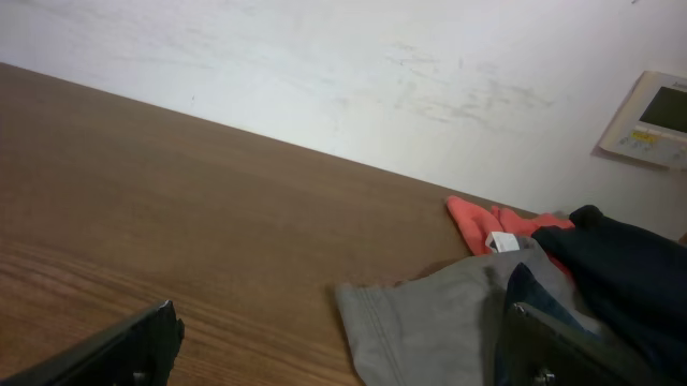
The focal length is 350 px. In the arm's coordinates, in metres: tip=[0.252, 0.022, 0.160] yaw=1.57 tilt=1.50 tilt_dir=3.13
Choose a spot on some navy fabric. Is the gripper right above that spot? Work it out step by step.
Navy fabric: at (626, 263)
Where the gripper would land: below the picture
Offset right in the picture ≈ 0.331 m
Offset up in the picture ≈ 0.222 m
Picture right, in the arm's axes = (cos(yaw), sin(yaw)) = (cos(1.57), sin(1.57)) = (0.001, 1.000)
Picture up, in the arm's axes = (-sin(yaw), cos(yaw)) = (-1.000, 0.001)
Move = offset right · picture right + offset up · picture up = 0.331 · (0.001, 1.000) + 0.222 · (-1.000, 0.001) = (-0.222, 0.331) m
Goal = tip + move = (0.252, 0.022) + (-0.222, 0.331) = (0.030, 0.353) m
Distance to move = √((-0.222)² + 0.331²) = 0.399 m
Lined up (within 0.02 m)? 0.399 ≥ 0.02, so no
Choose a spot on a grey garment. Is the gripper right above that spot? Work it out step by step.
Grey garment: at (421, 325)
Where the gripper would land: below the picture
Offset right in the picture ≈ 0.115 m
Offset up in the picture ≈ 0.160 m
Picture right, in the arm's axes = (cos(yaw), sin(yaw)) = (cos(1.57), sin(1.57)) = (0.001, 1.000)
Picture up, in the arm's axes = (-sin(yaw), cos(yaw)) = (-1.000, 0.001)
Move = offset right · picture right + offset up · picture up = 0.115 · (0.001, 1.000) + 0.160 · (-1.000, 0.001) = (-0.160, 0.115) m
Goal = tip + move = (0.252, 0.022) + (-0.160, 0.115) = (0.092, 0.137) m
Distance to move = √((-0.160)² + 0.115²) = 0.197 m
Lined up (within 0.02 m)? 0.197 ≥ 0.02, so no
